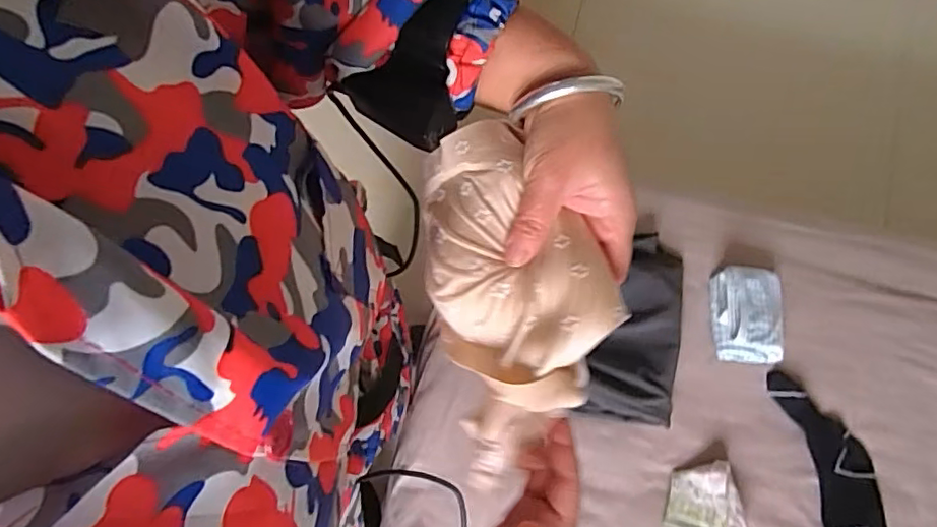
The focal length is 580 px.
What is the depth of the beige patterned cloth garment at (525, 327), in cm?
35.2
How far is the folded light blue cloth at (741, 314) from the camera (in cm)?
78.7
